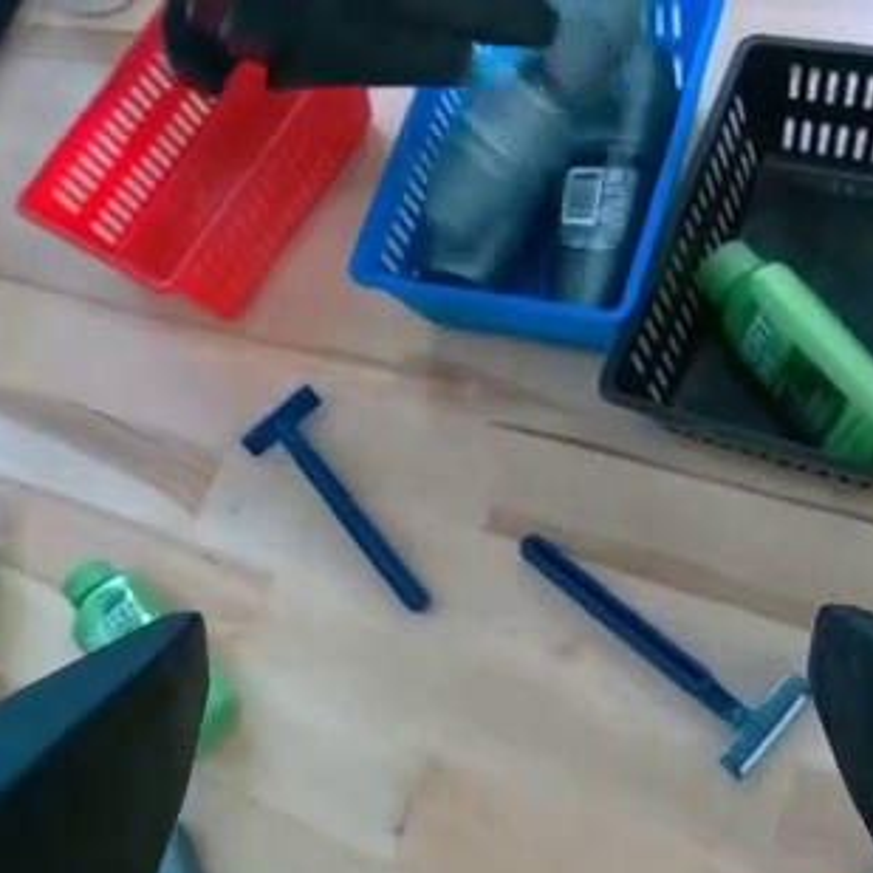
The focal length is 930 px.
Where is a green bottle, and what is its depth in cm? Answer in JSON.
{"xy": [806, 337], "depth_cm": 31.1}
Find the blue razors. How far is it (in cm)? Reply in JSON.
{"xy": [337, 495], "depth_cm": 38.2}
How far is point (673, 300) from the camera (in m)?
0.337
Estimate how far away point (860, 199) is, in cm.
36.0
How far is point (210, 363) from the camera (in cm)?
43.6
